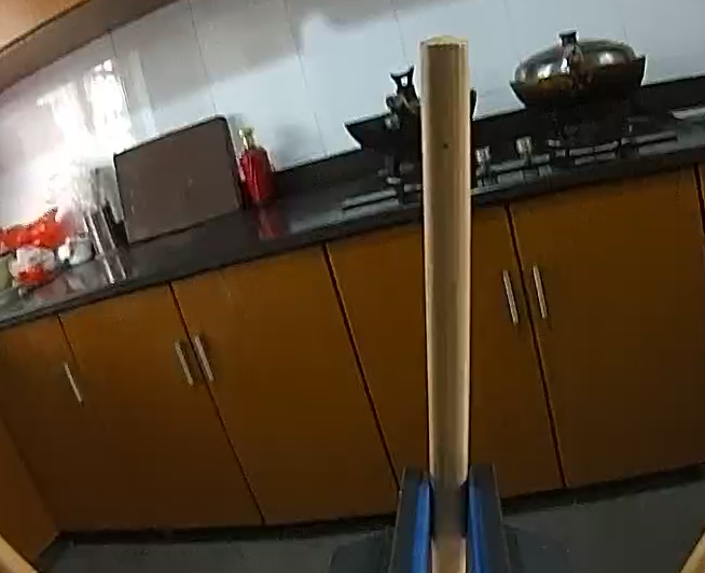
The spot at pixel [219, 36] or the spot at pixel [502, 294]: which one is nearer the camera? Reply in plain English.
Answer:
The spot at pixel [502, 294] is closest.
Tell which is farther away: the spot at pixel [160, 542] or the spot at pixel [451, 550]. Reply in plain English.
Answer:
The spot at pixel [160, 542] is further.
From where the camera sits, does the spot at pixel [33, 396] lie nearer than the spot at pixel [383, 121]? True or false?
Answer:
False
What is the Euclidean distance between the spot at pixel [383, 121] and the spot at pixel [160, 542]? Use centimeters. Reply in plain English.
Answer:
That's roughly 132 cm.
